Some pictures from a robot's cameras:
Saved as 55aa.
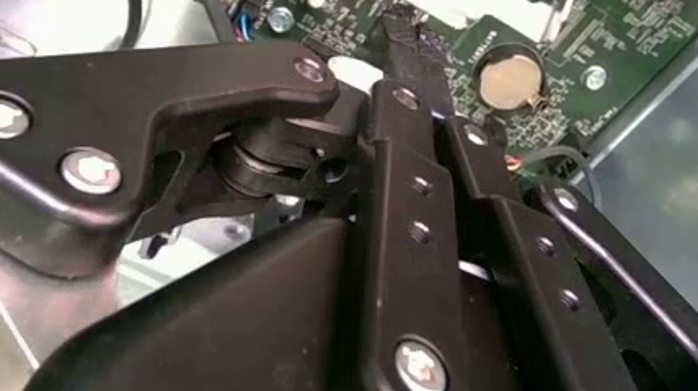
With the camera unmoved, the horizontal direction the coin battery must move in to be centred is left.
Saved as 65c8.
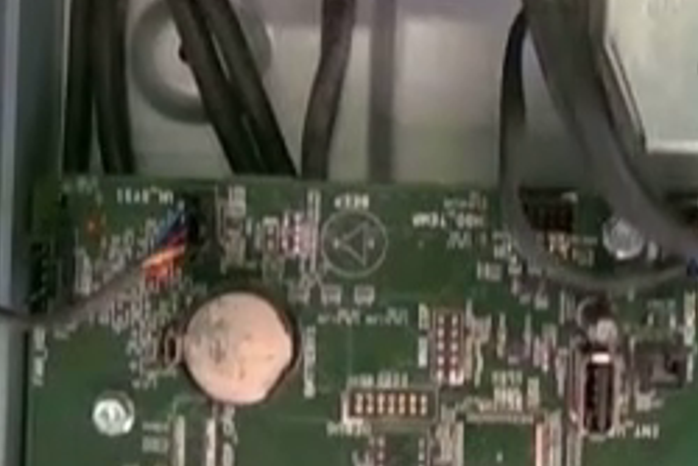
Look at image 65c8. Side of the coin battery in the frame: left.
